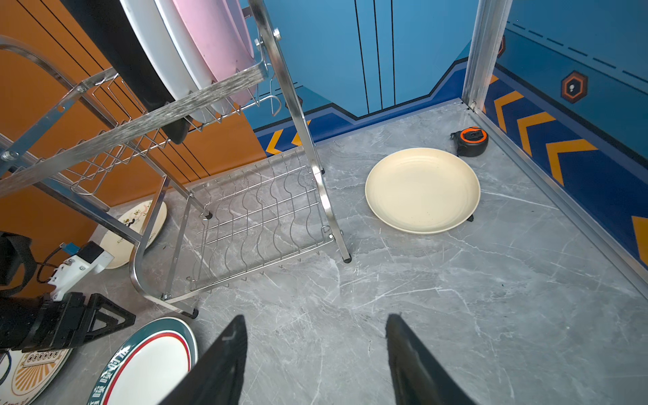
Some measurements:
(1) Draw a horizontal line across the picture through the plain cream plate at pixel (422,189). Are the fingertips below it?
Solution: Yes.
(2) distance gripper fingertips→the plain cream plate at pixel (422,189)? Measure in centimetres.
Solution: Approx. 42.1 centimetres.
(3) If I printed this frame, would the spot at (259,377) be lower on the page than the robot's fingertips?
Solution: Yes.
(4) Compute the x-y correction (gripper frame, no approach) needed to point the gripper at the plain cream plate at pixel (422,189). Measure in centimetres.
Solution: Right 21.7 centimetres / down 10.5 centimetres.
